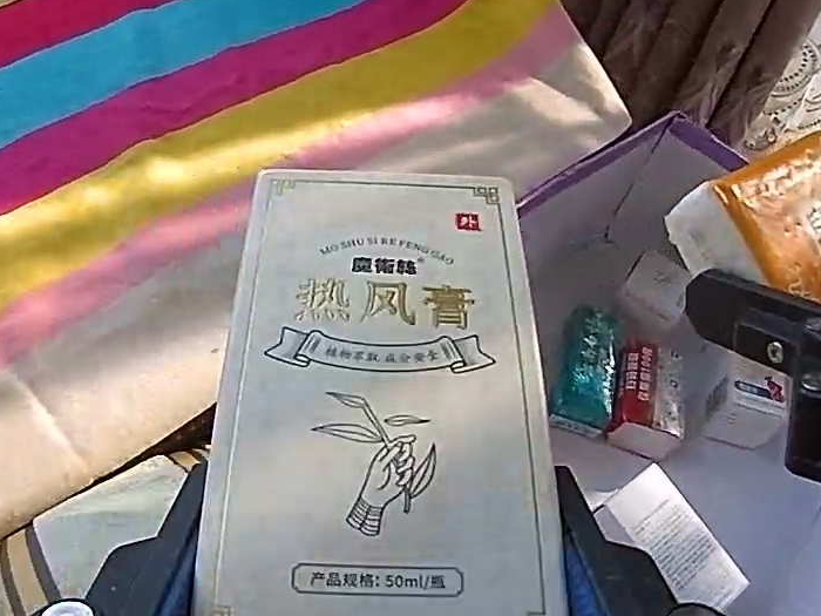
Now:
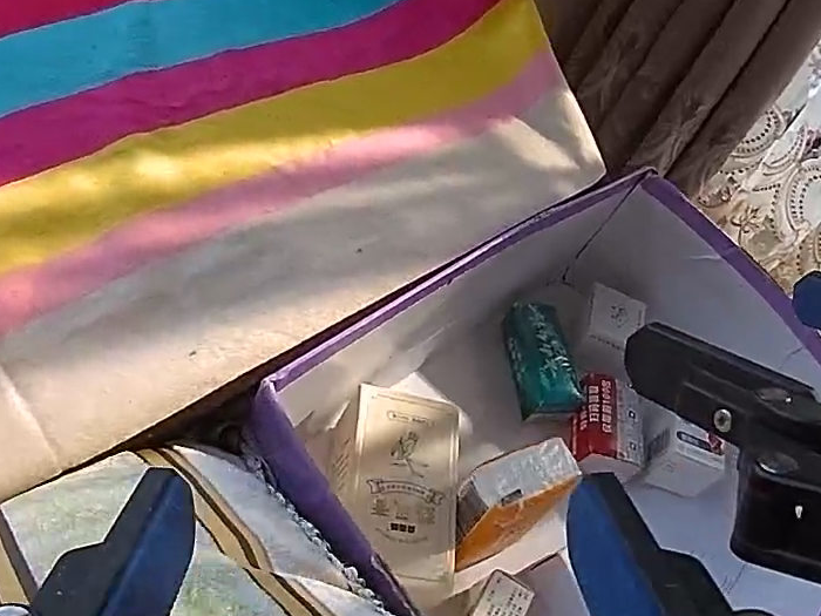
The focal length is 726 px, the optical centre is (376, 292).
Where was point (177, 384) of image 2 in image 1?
[202, 382]
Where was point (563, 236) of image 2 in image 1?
[596, 191]
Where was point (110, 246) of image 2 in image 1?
[128, 254]
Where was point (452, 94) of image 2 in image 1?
[464, 62]
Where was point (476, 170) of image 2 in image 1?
[497, 134]
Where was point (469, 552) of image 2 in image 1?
hidden
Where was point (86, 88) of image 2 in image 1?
[93, 103]
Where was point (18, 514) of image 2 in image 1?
[52, 526]
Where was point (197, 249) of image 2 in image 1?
[214, 246]
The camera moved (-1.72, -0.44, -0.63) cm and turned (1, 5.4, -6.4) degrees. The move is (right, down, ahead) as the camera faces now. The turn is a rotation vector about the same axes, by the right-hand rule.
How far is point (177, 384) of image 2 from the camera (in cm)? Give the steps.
In image 1: (202, 382)
Lens distortion: small
Without the rotation = (202, 382) rotated by (-1, -5.4, 6.4) degrees = (117, 373)
Shift in x = 117 - 177 = -60 px
Pixels from centre = 117 - 376 = -259 px
Depth = (focal length × move right - pixels from centre × move ahead) / shift = (726 × (-1.72) - (-259) × (-0.63)) / (-60) = (-1248.72 - 163.17) / (-60) = -1411.89 / (-60) = 23.5 cm
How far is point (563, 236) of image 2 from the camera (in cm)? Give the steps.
In image 1: (596, 191)
Lens distortion: too large to triangulate
Depth by eye ≈ 41.0 cm
